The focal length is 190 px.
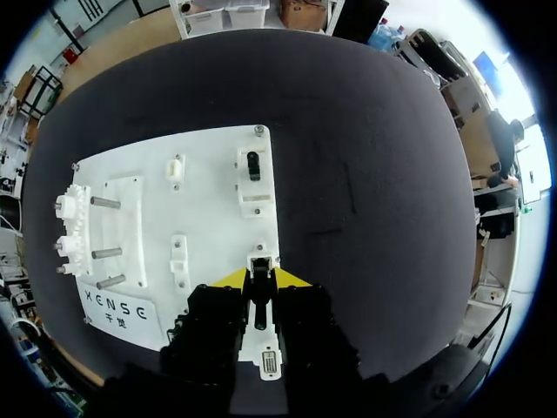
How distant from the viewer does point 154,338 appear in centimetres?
14.0

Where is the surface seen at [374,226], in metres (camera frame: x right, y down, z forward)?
(0.120, 0.026, 0.182)

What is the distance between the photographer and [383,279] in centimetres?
17.6

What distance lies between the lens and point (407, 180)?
0.634 ft

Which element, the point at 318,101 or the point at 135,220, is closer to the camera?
the point at 135,220

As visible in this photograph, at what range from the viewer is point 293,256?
17.3cm

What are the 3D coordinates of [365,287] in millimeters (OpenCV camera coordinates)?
(110, 96, 173)

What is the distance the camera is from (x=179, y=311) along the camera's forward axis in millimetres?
150

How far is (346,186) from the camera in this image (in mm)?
185

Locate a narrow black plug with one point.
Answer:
(259, 301)

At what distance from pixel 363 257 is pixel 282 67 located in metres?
0.261

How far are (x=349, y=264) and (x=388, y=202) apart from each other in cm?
8.8

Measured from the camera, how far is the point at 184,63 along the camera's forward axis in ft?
0.639

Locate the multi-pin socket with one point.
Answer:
[271, 361]

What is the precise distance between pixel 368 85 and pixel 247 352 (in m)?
0.388

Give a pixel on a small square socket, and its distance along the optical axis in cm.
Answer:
(261, 259), 14.2 cm

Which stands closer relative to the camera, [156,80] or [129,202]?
[129,202]

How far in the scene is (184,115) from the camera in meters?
0.184

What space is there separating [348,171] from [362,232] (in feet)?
0.225
